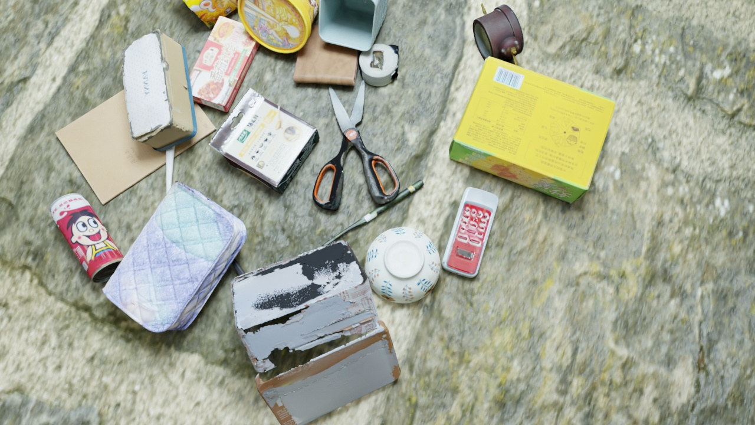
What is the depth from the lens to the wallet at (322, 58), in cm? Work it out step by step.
Opposite edges: (297, 54), (358, 54)
Physical size across the view ≈ 10.2 cm
Size in pixels = 358 - 297 = 61 px
Focal length ≈ 540 px
Distance = focal length * physical size / size in pixels = 540 * 10.2 / 61 = 90.3 cm
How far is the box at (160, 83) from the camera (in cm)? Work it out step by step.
Opposite edges: (147, 34), (167, 149)
Physical size across the view ≈ 18.0 cm
Size in pixels = sqrt((167 - 147)^2 + (149 - 34)^2) = 117 px
Distance = focal length * physical size / size in pixels = 540 * 18.0 / 117 = 83.1 cm
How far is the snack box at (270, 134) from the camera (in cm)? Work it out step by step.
Opposite edges: (229, 115), (302, 164)
Physical size across the view ≈ 13.8 cm
Size in pixels = sqrt((302 - 229)^2 + (164 - 115)^2) = 88 px
Distance = focal length * physical size / size in pixels = 540 * 13.8 / 88 = 84.7 cm
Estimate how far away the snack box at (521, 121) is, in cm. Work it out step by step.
Opposite edges: (466, 106), (600, 154)
Physical size across the view ≈ 21.8 cm
Size in pixels = sqrt((600 - 466)^2 + (154 - 106)^2) = 142 px
Distance = focal length * physical size / size in pixels = 540 * 21.8 / 142 = 82.9 cm
